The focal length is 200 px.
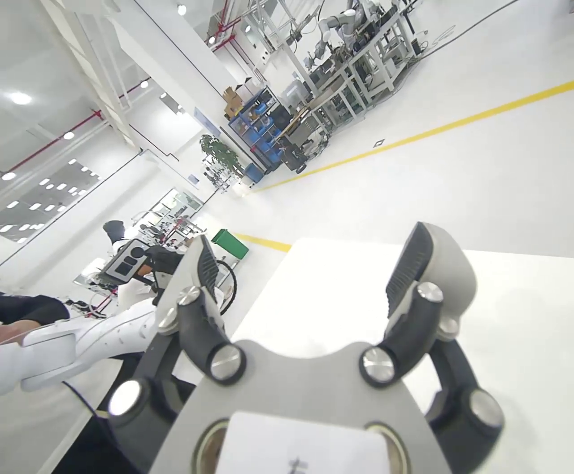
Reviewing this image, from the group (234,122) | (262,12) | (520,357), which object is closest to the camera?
(520,357)

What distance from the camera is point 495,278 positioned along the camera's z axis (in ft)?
1.056

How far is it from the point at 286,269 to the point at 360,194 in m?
1.538

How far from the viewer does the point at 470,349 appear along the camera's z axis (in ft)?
0.943

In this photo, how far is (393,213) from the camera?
1.558 meters

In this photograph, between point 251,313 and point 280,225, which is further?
point 280,225

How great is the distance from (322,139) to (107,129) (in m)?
6.939

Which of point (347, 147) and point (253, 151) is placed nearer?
point (347, 147)

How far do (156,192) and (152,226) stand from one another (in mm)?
1224

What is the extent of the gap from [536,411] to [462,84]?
2878 mm

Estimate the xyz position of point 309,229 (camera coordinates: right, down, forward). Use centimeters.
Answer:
(6.0, 8.2, 229.4)

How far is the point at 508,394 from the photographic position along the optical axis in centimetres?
23.9

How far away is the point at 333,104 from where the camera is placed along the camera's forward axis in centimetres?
429.2

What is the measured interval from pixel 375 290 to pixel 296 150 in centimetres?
409.4

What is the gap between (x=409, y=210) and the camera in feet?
4.805

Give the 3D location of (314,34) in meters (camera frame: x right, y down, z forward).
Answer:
(0.204, -3.737, 3.994)

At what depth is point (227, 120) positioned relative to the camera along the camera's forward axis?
227.21 inches

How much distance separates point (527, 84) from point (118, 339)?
2.644m

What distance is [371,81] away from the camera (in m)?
3.488

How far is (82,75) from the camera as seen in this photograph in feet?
17.113

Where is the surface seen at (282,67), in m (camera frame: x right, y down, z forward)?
(-0.685, -4.903, 6.320)

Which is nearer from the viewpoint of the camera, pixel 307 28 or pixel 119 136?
pixel 307 28

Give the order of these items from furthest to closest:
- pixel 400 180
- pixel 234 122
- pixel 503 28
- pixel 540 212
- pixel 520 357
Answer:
pixel 234 122, pixel 503 28, pixel 400 180, pixel 540 212, pixel 520 357
